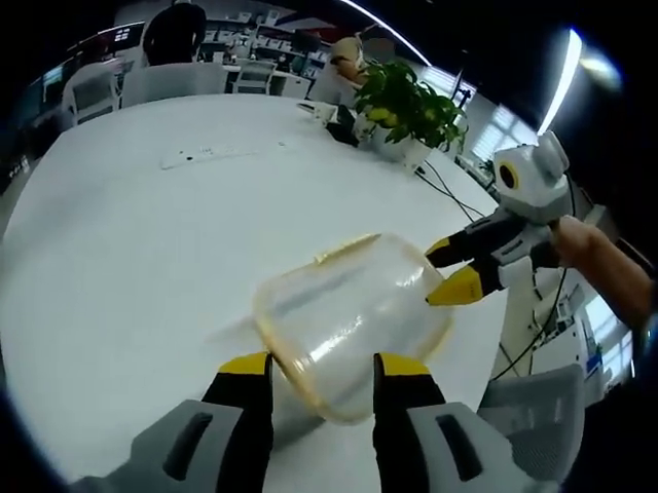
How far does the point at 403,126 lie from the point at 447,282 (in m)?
0.552

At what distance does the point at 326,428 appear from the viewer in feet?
0.461

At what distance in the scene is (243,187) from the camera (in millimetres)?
296

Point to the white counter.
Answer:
[134,256]

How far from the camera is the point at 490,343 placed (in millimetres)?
277

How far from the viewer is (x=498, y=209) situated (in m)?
0.183

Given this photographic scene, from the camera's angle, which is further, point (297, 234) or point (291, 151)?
point (291, 151)

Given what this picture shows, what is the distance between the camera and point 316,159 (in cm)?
44.0

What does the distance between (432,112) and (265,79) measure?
2946 mm

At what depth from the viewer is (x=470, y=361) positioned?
23.8 cm

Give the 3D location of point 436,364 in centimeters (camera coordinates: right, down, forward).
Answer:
(13.7, 13.7, 21.9)

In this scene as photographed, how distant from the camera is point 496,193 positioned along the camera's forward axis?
6.718ft

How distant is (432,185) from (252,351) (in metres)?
0.721

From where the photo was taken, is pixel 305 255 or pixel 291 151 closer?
pixel 305 255

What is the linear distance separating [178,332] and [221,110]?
0.640m

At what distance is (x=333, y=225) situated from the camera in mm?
312

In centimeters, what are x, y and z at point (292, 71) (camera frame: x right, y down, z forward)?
(-66.9, -365.4, 318.1)

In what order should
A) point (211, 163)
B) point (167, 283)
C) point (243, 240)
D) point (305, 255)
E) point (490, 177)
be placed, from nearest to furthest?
point (167, 283) → point (243, 240) → point (305, 255) → point (211, 163) → point (490, 177)
